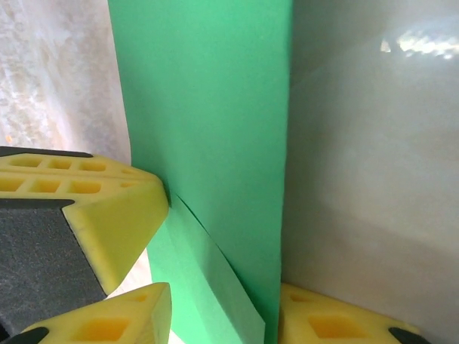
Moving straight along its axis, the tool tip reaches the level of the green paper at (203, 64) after 9mm.
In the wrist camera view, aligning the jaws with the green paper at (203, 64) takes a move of 4mm to the left and 67mm up.
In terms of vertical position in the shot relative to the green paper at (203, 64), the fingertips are further down.
